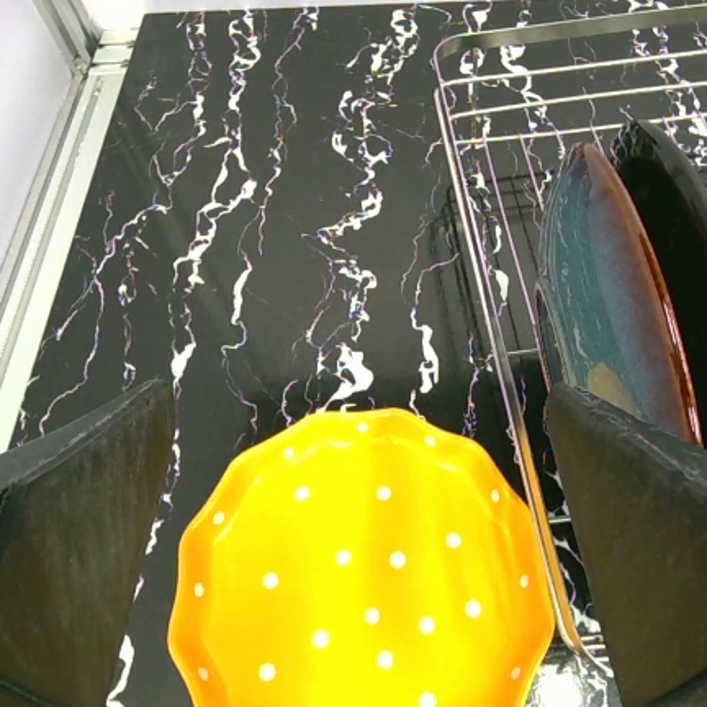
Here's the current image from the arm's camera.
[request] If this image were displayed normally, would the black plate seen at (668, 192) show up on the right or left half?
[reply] Right
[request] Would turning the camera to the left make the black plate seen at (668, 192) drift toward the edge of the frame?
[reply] Yes
